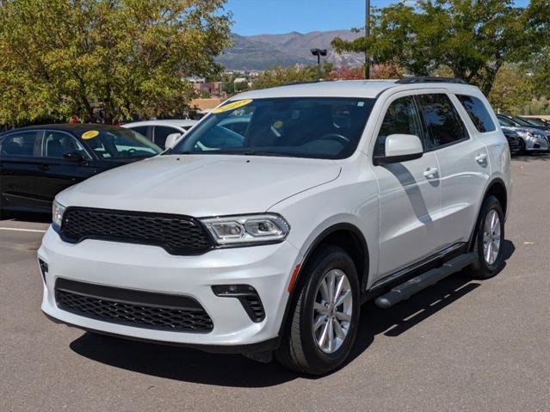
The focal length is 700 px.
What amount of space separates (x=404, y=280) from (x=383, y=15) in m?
20.9

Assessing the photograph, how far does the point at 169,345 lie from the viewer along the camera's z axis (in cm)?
395

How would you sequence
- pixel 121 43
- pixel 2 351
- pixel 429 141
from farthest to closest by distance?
pixel 121 43 → pixel 429 141 → pixel 2 351

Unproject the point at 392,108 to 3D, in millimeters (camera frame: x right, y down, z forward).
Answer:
(894, -743, 5379)

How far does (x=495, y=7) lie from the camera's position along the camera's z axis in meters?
22.9

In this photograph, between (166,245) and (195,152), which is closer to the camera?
(166,245)

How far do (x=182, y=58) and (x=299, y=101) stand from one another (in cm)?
1520

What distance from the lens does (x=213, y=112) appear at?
19.7 ft

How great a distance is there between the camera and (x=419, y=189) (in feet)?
17.5

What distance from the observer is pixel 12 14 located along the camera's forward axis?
1839 centimetres

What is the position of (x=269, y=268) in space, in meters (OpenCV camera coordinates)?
(-0.03, 0.34, 3.83)

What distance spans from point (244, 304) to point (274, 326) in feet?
0.70

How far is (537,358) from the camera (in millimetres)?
4672

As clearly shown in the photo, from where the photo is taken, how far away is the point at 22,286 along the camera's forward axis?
664 cm

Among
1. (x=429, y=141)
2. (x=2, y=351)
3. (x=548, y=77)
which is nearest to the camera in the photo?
(x=2, y=351)

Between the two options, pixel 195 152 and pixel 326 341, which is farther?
pixel 195 152

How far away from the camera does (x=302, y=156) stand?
489 cm

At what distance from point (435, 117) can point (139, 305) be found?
10.7ft

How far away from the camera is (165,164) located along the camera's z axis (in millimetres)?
4953

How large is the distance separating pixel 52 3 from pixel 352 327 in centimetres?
1528

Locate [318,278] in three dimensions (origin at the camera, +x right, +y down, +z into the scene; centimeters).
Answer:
(25, 42, 414)

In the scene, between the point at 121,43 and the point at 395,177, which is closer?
the point at 395,177

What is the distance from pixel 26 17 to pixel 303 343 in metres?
15.8
